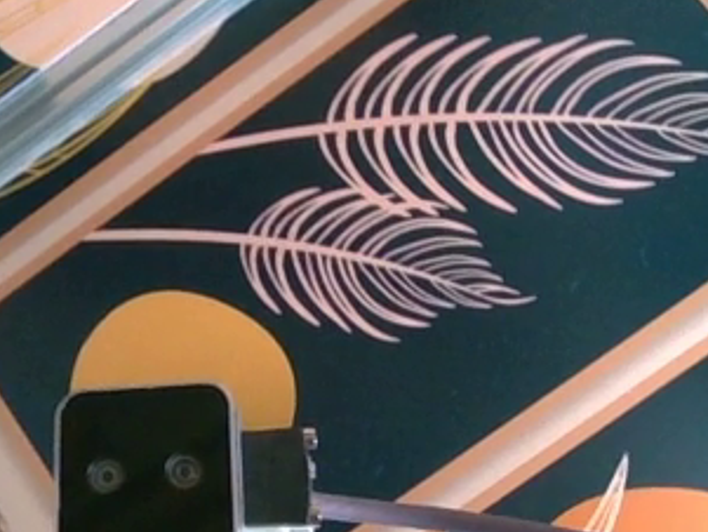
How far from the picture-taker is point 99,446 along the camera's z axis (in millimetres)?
207

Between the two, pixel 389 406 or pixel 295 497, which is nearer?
pixel 295 497

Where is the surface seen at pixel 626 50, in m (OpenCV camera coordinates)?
(0.201, -0.159, 0.749)

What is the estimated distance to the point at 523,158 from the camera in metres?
0.736

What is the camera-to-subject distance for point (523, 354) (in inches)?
27.85

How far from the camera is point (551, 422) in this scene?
69.7 centimetres

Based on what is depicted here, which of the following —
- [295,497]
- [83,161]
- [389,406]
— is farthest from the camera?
[83,161]

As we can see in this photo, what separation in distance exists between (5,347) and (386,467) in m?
0.318

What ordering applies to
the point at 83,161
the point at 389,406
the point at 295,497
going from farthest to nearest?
the point at 83,161 > the point at 389,406 > the point at 295,497

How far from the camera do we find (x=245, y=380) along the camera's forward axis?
710 millimetres

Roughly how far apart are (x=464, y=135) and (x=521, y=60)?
0.235 feet

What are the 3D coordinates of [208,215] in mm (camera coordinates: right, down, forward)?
(-116, -40, 737)

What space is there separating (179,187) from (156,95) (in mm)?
79

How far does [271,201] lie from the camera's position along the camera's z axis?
2.419ft

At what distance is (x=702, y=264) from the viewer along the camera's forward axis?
0.715 m

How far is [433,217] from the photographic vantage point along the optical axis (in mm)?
730

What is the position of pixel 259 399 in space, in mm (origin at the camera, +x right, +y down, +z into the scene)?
(-72, 102, 707)

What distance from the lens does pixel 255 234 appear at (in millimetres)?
733

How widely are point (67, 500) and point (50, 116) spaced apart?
0.591 meters

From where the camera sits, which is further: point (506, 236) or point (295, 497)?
point (506, 236)

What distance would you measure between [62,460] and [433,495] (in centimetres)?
51.6

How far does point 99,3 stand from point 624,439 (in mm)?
505
